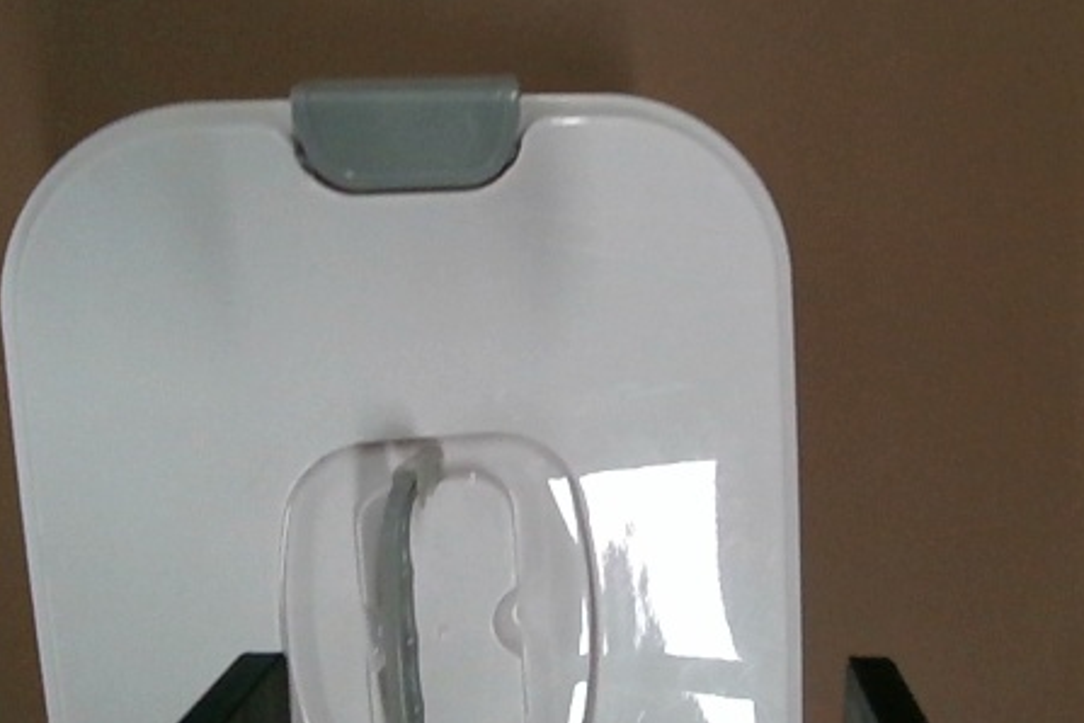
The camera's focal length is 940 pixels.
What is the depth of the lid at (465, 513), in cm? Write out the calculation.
True size ≈ 23.5 cm
Opposite edges: (28, 524), (794, 505)
Size in the image = √((794 − 28)² + (524 − 505)²) = 766 px
Distance from the camera = focal length × true size ÷ size in the image = 940 × 23.5 ÷ 766 = 28.8 cm
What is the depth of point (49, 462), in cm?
27.1
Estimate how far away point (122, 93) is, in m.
0.398
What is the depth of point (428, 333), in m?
0.283
